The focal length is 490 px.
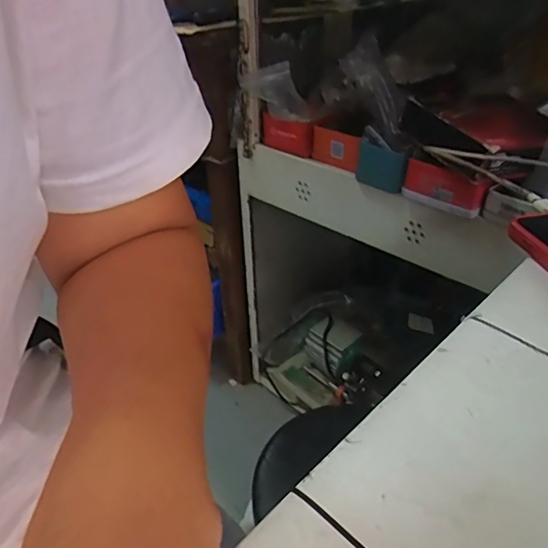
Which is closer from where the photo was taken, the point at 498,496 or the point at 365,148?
the point at 498,496

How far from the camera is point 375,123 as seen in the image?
662 millimetres

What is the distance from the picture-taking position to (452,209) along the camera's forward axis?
601 millimetres

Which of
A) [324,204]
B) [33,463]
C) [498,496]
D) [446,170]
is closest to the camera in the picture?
[498,496]

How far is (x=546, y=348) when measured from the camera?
0.214 meters

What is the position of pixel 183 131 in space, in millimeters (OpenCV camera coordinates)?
(-46, -72, 247)

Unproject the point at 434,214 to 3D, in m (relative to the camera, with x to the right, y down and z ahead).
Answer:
(0.205, -0.076, 0.625)

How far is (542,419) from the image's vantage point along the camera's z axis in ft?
0.599

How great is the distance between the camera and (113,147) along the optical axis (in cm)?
21.6

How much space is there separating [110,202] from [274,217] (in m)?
0.657

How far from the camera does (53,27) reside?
174 mm

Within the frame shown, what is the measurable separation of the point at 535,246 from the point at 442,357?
3.90 inches

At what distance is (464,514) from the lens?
0.505ft

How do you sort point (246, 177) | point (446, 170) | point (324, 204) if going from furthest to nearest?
point (246, 177) → point (324, 204) → point (446, 170)

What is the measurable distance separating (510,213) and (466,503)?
0.480 metres

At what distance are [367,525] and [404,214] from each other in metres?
0.555

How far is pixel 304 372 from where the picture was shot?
3.510 feet

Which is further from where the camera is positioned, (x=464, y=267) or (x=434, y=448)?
(x=464, y=267)

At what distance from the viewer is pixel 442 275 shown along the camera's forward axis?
2.191 ft

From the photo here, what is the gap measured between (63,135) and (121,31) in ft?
0.160

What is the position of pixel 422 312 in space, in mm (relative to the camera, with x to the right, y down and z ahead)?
(287, 74, 943)

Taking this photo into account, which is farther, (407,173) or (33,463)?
(407,173)

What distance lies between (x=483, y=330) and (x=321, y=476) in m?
0.108
